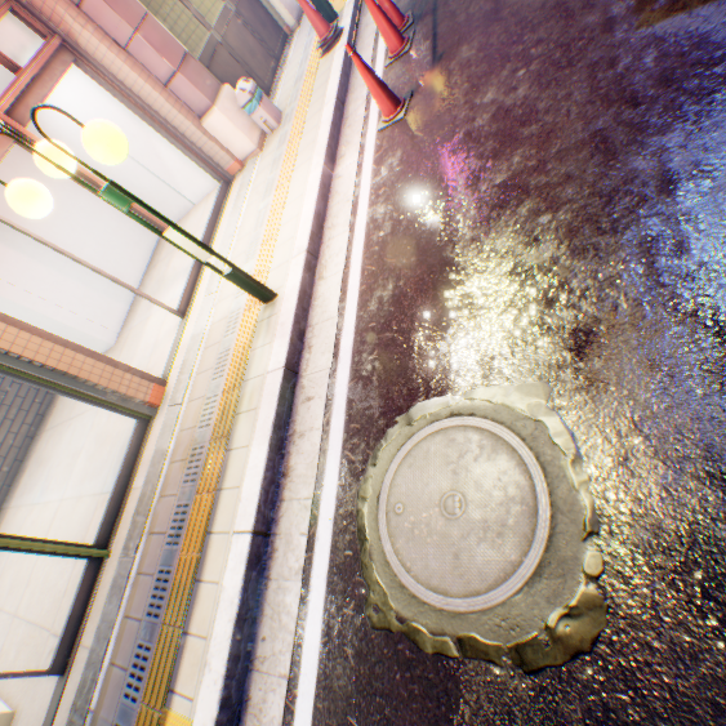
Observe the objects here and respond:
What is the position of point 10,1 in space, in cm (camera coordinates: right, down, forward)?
(-423, -432, 501)

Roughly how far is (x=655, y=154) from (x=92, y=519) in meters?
6.42

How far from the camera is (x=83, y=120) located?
22.2ft

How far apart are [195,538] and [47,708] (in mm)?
2444

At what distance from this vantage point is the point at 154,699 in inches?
113

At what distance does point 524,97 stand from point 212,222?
190 inches

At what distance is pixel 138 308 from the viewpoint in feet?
25.2

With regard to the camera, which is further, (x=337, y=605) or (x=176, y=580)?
(x=176, y=580)

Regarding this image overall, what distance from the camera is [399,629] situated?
2192mm

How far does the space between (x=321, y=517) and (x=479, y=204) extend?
2625mm

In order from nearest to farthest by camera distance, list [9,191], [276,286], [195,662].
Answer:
[195,662] → [9,191] → [276,286]

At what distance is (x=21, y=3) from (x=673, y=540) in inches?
320

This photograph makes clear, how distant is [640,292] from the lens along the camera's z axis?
2.16 meters

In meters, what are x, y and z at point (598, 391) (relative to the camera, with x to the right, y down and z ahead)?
(1.18, 0.14, 2.08)

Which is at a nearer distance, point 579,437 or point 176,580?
point 579,437

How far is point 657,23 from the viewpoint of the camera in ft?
9.40

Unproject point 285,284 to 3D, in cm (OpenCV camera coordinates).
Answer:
(-80, -81, 428)

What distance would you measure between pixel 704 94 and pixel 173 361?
218 inches

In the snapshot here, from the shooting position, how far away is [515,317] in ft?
8.46

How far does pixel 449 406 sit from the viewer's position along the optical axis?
2.61 metres

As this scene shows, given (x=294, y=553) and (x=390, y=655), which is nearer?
(x=390, y=655)

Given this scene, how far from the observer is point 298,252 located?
14.4 ft

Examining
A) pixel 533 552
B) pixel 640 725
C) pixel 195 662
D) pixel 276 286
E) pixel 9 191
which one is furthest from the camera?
pixel 276 286
